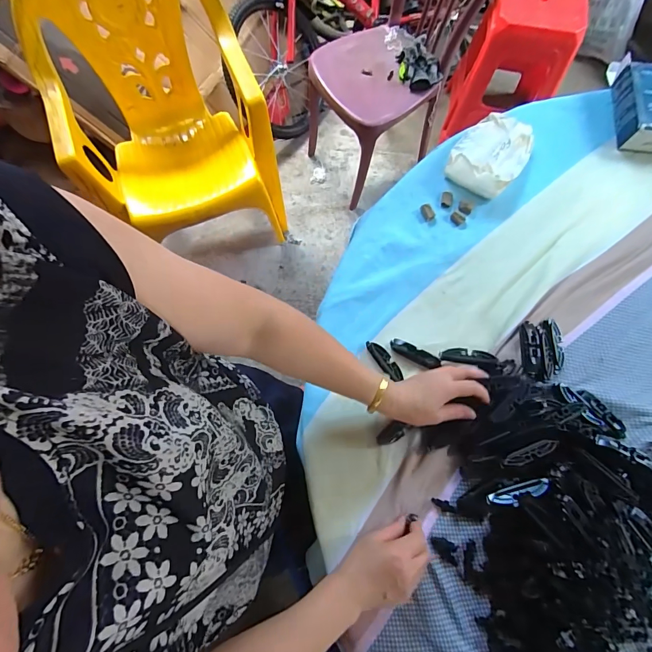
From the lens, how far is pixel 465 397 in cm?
47.7

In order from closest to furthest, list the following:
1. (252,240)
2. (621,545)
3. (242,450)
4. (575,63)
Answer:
1. (242,450)
2. (621,545)
3. (252,240)
4. (575,63)

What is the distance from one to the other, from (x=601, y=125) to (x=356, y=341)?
60.9cm

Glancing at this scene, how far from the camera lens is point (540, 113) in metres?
0.676

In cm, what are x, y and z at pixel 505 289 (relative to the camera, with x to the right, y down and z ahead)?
(28.3, -5.7, 58.0)

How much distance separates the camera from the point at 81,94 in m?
1.449

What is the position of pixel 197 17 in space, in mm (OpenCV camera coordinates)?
(-526, -1259, 1506)

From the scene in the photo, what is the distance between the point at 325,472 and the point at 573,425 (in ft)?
1.092

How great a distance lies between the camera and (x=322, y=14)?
1.938m

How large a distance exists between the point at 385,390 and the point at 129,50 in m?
1.320

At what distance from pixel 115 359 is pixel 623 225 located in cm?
75.3

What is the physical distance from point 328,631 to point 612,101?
3.128ft

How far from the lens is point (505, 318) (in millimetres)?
567

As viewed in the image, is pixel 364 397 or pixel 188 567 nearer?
pixel 188 567

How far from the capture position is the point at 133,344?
0.240 metres

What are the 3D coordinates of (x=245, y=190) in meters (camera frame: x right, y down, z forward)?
(-0.253, -0.428, 1.168)

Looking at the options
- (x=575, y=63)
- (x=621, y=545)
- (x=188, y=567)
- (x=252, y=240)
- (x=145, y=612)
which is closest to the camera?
(x=145, y=612)

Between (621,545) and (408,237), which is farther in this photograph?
(408,237)

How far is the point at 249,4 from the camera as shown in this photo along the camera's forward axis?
1.508 meters

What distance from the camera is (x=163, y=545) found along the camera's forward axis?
240 mm

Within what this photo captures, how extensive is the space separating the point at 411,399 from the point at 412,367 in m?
0.080

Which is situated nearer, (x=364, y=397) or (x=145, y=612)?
(x=145, y=612)

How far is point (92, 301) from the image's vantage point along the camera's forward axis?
0.674 ft
